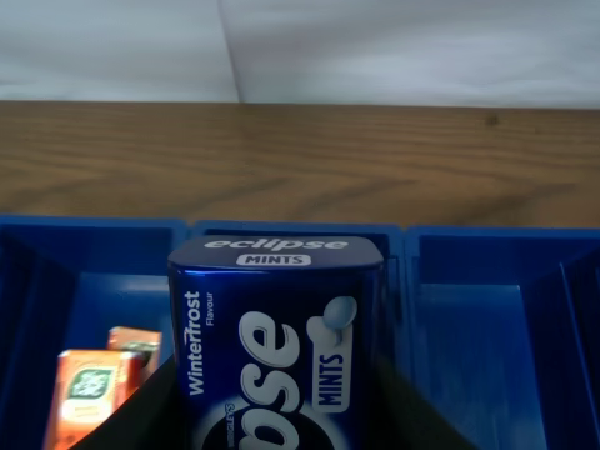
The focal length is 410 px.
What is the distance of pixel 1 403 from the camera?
19.2 centimetres

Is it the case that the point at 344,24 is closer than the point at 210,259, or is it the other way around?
the point at 210,259

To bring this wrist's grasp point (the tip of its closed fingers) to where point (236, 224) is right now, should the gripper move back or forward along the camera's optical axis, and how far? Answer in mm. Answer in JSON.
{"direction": "forward", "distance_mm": 96}

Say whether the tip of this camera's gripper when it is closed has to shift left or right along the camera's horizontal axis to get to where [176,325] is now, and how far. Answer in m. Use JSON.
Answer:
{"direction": "left", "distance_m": 0.021}

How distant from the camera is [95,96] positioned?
31.5 centimetres

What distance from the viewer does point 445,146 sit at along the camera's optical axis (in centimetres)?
30.4

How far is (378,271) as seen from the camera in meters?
0.07

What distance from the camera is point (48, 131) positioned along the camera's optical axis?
311 mm

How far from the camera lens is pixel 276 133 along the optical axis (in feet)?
1.01

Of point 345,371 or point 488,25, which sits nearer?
point 345,371

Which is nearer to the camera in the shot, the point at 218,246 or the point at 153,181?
the point at 218,246

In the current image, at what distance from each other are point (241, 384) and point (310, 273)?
2.4 cm

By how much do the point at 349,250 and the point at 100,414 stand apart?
0.17 meters

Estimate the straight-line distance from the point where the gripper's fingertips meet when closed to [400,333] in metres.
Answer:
0.09

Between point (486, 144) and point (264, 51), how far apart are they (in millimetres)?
174

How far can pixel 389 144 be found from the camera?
30.5cm

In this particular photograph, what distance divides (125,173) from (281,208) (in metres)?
0.12

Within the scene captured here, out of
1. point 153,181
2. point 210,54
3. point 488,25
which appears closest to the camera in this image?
point 488,25

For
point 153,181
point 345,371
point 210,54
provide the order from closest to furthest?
point 345,371 < point 210,54 < point 153,181

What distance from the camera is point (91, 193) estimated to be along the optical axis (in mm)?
291

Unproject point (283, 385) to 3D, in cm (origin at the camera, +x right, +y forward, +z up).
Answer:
(-0.3, 7.4, -2.9)

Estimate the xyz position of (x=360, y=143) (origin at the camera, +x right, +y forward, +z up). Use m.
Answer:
(0.045, 0.305, 0.061)

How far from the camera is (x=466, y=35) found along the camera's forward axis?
245mm

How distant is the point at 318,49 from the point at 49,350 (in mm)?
241

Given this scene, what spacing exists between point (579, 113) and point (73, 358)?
0.38m

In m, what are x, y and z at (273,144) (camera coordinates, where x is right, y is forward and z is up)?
(-0.020, 0.305, 0.060)

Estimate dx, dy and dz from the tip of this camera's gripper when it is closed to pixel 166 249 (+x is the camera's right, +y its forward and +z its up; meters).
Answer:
(-0.069, 0.116, 0.019)
